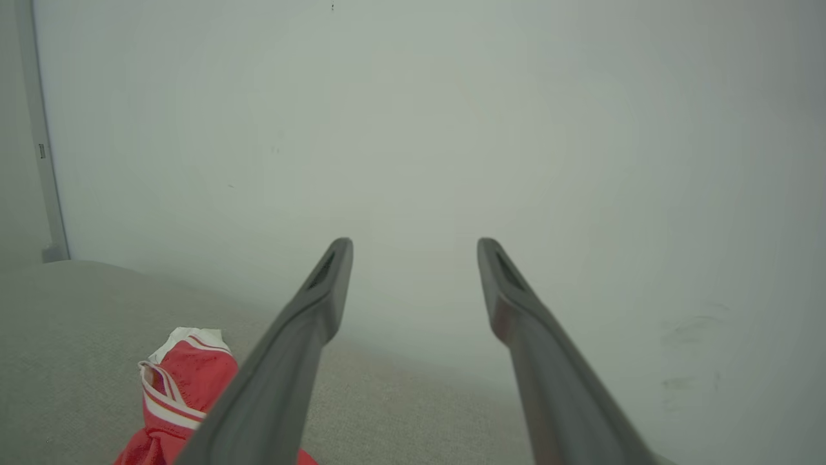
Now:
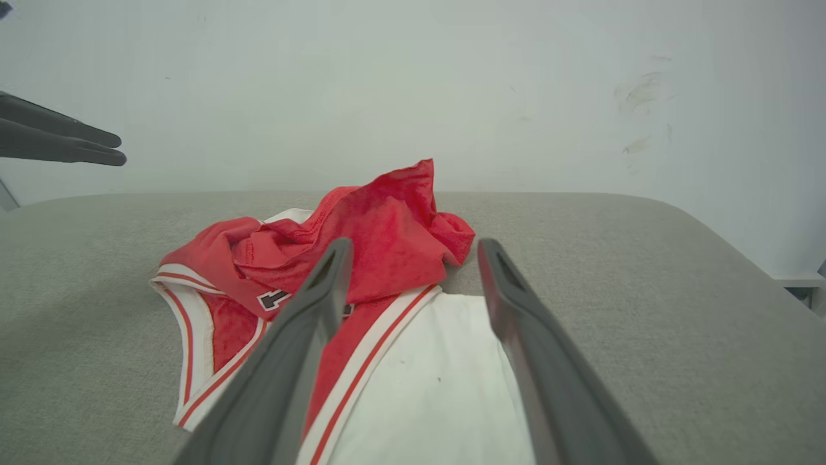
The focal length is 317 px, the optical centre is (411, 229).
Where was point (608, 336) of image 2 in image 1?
out of view
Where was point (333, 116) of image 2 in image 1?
[367, 261]
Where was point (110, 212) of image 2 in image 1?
[124, 312]
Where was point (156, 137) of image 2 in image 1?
[204, 227]
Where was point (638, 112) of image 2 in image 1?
[683, 349]
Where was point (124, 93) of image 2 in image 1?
[192, 185]
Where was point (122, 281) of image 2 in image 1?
[88, 440]
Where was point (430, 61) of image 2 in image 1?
[472, 243]
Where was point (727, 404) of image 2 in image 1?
out of view
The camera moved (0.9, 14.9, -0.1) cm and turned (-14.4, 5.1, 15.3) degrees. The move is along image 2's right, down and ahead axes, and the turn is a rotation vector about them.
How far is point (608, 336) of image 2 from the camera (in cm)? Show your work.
Match in image 1: out of view, so can't triangulate
Depth ≈ 23.2 cm
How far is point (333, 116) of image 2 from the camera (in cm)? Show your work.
Match in image 1: (367, 261)
Lens distortion: small
With the camera's turn undone = (367, 261) rotated by (14.4, -5.1, -15.3) degrees = (337, 196)
Parallax in y = 196 − 116 = 80 px
Pixels from centre = 196 − 229 = -33 px
Depth = (focal length × move down − pixels from centre × move ahead) / parallax = (317 × 14.9 − (-33) × (-0.1)) / 80 = (4723.3 − 3.3) / 80 = 4720 / 80 = 59.0 cm
